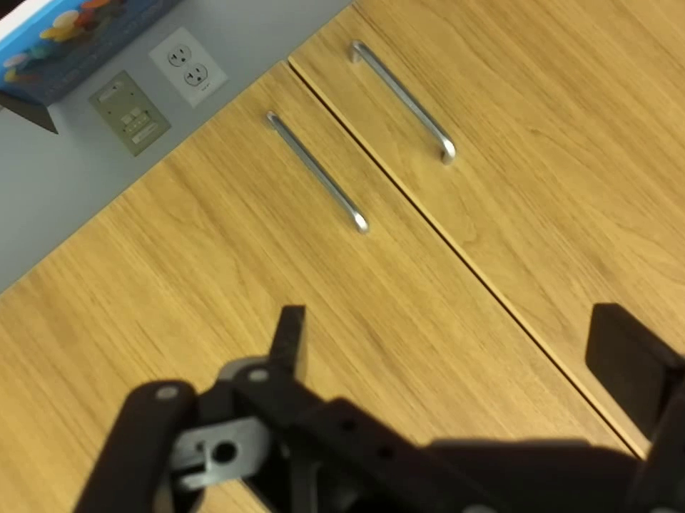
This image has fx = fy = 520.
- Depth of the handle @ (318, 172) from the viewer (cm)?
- I'd estimate 37.4 centimeters.
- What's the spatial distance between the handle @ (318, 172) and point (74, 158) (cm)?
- Straight line: 56.3 centimeters.
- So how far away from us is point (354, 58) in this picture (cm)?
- That's 38.4 centimeters.
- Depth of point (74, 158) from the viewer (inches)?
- Point (74, 158) sits about 30.7 inches away.
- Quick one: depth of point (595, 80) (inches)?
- Looks like 14.3 inches.
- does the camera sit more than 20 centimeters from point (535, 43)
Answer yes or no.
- yes
